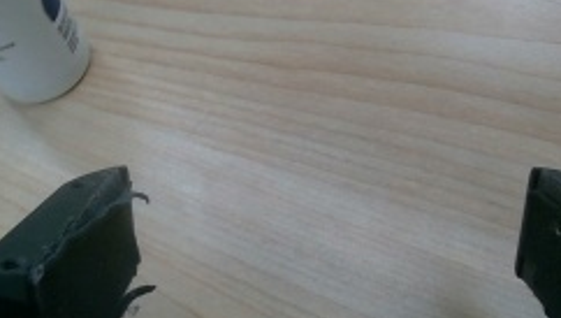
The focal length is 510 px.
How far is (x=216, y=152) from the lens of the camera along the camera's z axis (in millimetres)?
140

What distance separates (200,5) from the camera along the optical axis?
0.17m

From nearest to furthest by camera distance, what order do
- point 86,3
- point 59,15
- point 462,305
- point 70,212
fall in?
point 70,212, point 462,305, point 59,15, point 86,3

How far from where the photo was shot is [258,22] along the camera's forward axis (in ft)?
0.53

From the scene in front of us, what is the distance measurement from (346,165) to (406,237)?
25mm

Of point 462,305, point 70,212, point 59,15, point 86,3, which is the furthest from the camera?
point 86,3

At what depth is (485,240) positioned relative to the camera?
0.12m

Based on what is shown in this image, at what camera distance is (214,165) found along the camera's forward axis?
0.453 ft

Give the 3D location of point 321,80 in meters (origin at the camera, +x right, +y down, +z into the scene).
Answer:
(0.012, -0.023, 0.149)

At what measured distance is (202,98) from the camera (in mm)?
149

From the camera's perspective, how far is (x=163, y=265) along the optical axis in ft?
0.41

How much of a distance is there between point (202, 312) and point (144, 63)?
0.08 m

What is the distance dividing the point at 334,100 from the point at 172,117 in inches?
1.85

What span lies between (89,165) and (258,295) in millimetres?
61

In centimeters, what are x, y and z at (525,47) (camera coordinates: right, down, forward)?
(7.3, -3.3, 14.9)

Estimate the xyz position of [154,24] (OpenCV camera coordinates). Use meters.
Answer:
(-0.041, -0.043, 0.164)

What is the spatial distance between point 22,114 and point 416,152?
115 mm

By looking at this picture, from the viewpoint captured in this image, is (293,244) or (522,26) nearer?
(293,244)

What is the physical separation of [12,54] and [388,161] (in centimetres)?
10.3

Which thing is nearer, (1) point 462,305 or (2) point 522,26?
(1) point 462,305

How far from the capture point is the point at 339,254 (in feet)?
0.41

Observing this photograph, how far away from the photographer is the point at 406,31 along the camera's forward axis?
0.15 meters

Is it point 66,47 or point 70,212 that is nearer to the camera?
point 70,212
